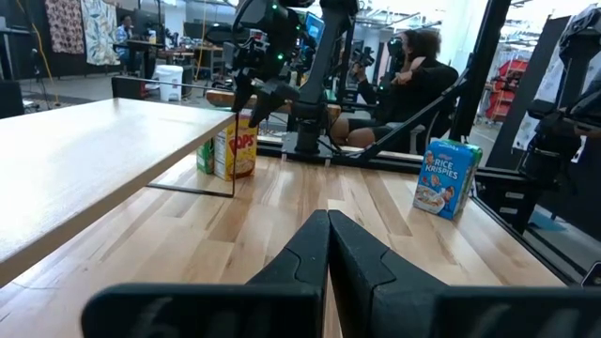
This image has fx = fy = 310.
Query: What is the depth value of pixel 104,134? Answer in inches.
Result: It's roughly 11.7 in from the lens.
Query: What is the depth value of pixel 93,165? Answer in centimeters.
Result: Depth: 22.6 cm.
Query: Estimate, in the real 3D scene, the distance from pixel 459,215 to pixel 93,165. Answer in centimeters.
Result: Around 58.0 cm.
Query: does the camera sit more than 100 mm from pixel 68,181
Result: yes
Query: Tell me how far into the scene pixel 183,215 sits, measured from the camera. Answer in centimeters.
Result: Pixel 183,215 sits about 45.8 cm away.
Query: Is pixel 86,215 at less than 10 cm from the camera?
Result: no
